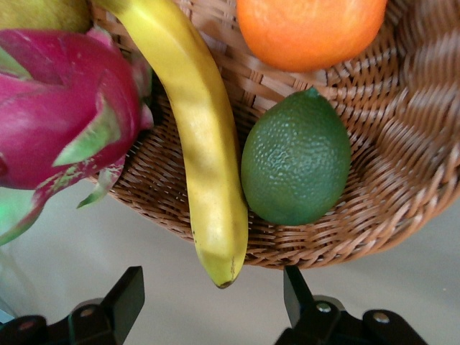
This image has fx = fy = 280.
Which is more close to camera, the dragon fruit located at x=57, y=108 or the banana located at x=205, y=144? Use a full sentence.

Checking the dragon fruit located at x=57, y=108 against the banana located at x=205, y=144, the one with less depth is the dragon fruit.

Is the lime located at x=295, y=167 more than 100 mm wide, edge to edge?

no

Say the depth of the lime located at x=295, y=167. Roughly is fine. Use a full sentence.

The lime located at x=295, y=167 is at a depth of 151 mm.

